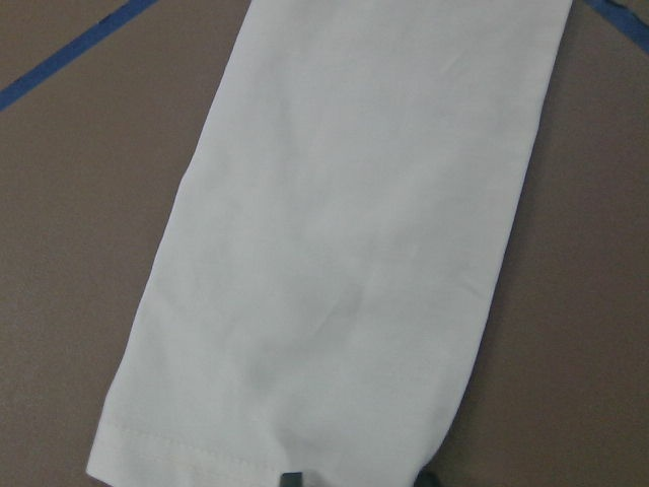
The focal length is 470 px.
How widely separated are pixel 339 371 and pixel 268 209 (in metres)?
0.079

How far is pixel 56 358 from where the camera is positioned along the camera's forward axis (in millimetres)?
214

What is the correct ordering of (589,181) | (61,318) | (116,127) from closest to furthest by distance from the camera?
(589,181) → (61,318) → (116,127)

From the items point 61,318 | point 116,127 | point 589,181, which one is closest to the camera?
point 589,181

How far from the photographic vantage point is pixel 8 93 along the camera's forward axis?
0.262 metres

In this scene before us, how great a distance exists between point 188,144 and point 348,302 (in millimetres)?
115

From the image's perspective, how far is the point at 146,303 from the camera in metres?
0.214

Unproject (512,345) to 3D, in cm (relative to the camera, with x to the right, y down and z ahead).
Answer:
(7.4, 3.9, 18.5)

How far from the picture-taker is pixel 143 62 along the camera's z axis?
257 mm

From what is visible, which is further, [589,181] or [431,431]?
[589,181]

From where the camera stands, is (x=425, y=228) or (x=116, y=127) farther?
(x=116, y=127)

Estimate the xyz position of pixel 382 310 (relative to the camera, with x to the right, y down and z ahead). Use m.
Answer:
(0.024, 0.026, 0.193)

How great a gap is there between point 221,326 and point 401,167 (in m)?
0.105

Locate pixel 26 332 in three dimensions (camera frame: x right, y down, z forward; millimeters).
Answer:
(-141, 41, 222)

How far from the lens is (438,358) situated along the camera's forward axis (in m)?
0.185

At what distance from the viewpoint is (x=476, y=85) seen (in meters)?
0.213

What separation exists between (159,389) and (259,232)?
0.261ft

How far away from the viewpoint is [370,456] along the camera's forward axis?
179mm

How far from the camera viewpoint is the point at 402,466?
176mm

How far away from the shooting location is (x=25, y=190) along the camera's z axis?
24.4 cm

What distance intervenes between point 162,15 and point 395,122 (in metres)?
0.150

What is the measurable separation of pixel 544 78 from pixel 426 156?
0.201 feet

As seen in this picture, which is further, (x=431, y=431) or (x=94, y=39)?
(x=94, y=39)
